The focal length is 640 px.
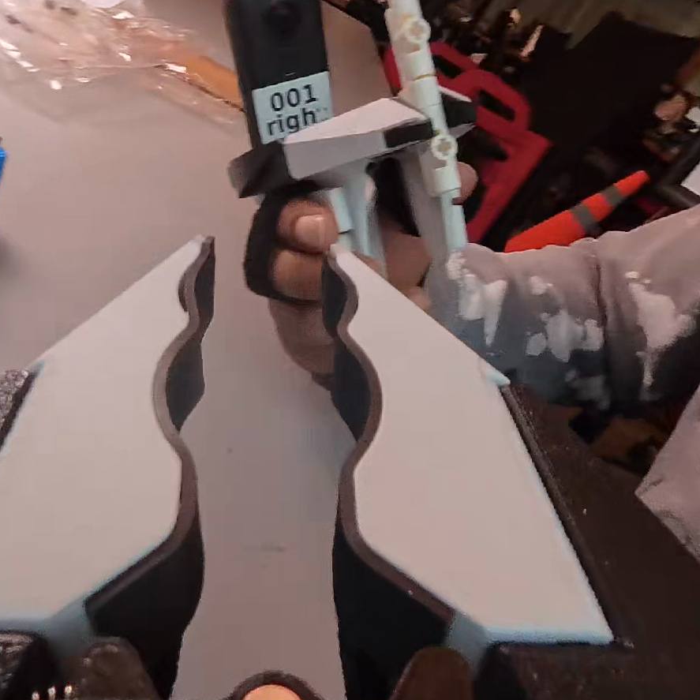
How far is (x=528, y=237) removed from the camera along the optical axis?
237.5 cm

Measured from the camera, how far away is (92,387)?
0.089 meters

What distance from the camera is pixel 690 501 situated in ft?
0.999

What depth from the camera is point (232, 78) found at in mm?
661

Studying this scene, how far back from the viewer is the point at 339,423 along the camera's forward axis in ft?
1.173

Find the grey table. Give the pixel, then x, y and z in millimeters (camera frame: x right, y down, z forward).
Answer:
(104, 181), at (-174, -119, 417)

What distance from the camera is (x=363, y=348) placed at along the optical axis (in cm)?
10.3
